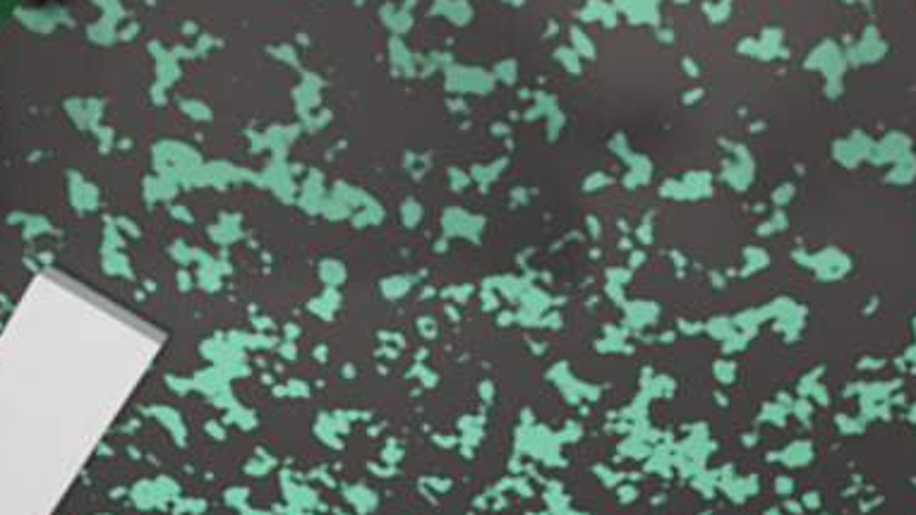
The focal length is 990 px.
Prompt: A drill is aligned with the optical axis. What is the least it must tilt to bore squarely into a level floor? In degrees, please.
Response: 27

